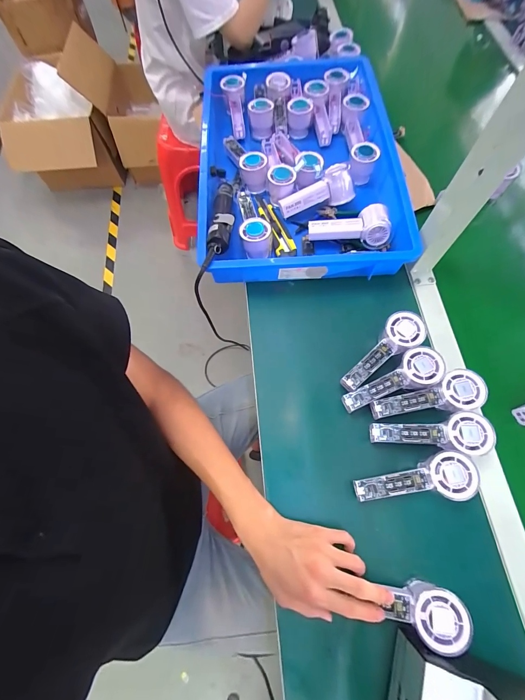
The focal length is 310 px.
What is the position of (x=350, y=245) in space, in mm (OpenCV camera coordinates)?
(167, -199, 585)

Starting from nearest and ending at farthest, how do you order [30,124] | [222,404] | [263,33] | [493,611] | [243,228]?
[493,611] < [243,228] < [222,404] < [263,33] < [30,124]

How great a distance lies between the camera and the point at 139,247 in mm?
1866

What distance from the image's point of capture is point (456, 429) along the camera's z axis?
1.357ft

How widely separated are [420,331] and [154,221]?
1769mm

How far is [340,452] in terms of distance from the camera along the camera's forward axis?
1.536 ft

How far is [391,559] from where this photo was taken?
41.8 cm

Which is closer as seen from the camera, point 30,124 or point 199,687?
point 199,687

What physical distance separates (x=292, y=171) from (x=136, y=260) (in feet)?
5.024

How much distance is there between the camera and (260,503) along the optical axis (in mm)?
405

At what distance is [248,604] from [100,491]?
17.10 inches

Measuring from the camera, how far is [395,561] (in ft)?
1.370

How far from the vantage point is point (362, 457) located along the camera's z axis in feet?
1.494

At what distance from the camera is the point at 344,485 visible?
0.445 m

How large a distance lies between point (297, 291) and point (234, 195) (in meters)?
0.258

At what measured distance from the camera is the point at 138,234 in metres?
1.862

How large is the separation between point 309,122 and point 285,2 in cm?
56.1

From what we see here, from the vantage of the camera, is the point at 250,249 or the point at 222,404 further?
the point at 222,404

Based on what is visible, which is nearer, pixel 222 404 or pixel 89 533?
pixel 89 533

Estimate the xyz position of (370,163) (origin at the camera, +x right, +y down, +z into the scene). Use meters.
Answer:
(0.218, -0.379, 0.622)

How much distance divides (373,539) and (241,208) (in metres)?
0.616

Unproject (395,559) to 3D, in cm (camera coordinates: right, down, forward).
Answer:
(18.1, 28.5, 41.8)

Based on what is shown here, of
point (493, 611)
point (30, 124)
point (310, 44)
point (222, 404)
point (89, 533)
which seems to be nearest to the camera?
point (89, 533)
